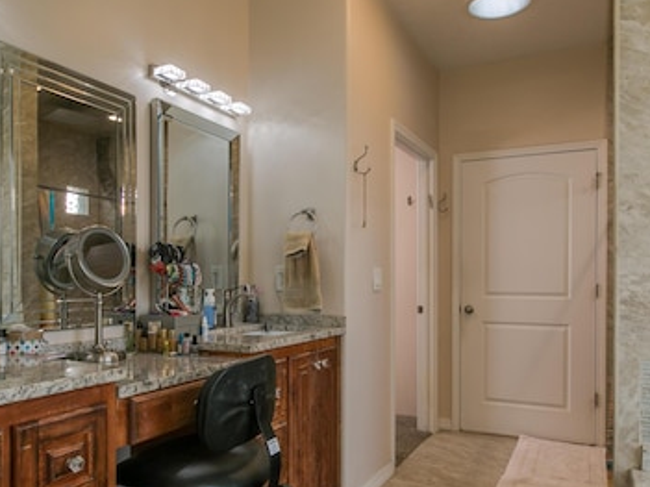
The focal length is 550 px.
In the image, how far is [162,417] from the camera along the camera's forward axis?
1560 mm

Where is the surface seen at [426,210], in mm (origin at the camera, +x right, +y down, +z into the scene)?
(739, -235, 4122)

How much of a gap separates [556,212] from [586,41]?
3.74ft

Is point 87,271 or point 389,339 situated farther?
point 389,339

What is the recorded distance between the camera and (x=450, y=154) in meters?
4.29

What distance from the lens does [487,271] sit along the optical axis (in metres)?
4.14

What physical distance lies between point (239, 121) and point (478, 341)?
243cm

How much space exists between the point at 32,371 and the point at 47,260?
58 centimetres

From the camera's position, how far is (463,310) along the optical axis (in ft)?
13.7

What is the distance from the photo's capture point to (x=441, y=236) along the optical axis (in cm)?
426

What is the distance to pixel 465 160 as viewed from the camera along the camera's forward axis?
13.9ft

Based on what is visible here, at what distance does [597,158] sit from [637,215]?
6.87 ft

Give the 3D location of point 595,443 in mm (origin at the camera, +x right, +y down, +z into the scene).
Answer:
(1838, 1371, 3766)

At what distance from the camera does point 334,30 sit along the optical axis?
2785 mm

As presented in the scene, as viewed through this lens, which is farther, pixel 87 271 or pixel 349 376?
pixel 349 376

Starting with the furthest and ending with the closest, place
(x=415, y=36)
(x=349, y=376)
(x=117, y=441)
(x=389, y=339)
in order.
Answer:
1. (x=415, y=36)
2. (x=389, y=339)
3. (x=349, y=376)
4. (x=117, y=441)

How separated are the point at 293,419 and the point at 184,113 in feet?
4.65

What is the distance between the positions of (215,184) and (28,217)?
3.31 feet

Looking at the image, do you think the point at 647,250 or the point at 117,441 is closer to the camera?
the point at 117,441

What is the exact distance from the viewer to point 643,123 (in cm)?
200

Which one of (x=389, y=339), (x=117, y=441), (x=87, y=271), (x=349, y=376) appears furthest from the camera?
(x=389, y=339)

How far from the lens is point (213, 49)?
2.77 m

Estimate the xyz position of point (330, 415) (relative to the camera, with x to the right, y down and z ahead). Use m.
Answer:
(0.02, 0.81, 2.53)
